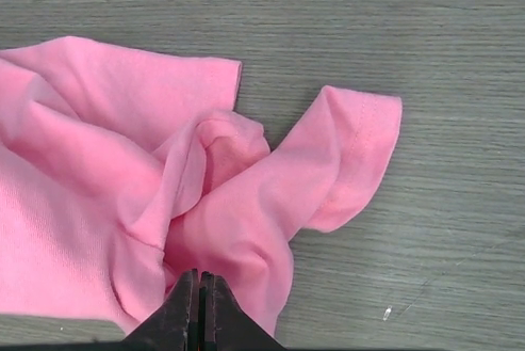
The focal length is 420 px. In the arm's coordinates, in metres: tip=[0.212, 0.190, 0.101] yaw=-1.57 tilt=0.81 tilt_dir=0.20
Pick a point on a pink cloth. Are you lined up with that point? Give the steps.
Pink cloth: pixel (67, 212)
Spot straight below the gripper: (220, 272)
Offset right in the picture ~ -0.056 m
Offset up in the picture ~ 0.025 m
Picture right, in the arm's axes = (cos(yaw), sin(yaw)) = (cos(-1.57), sin(-1.57)) = (0.001, -1.000)
Picture up, in the arm's axes = (-sin(yaw), cos(yaw)) = (1.000, 0.001)
Move = offset right * picture right + offset up * picture up = -0.056 * (0.001, -1.000) + 0.025 * (1.000, 0.001) = (0.025, 0.056) m
Goal = tip + move = (0.212, 0.190) + (0.025, 0.056) = (0.237, 0.246) m
Distance to move = sqrt(0.025**2 + 0.056**2) = 0.061 m
Lined up (within 0.02 m)? 0.061 >= 0.02, so no
